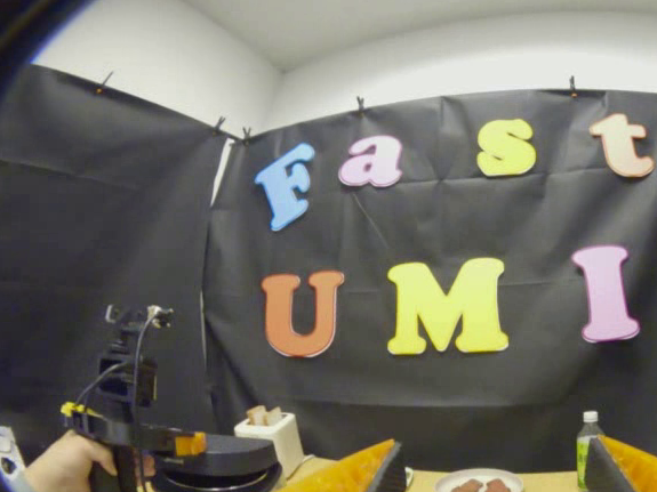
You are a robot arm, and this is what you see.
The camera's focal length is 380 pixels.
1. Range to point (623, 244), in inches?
It's 30.0 inches away.
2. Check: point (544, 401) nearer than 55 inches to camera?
yes
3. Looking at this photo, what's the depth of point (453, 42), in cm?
Depth: 183.3 centimetres.
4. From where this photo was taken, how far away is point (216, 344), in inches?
51.6 inches or so.
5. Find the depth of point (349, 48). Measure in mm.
Roughly 2294 millimetres from the viewpoint.
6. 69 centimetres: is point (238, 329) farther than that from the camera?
yes
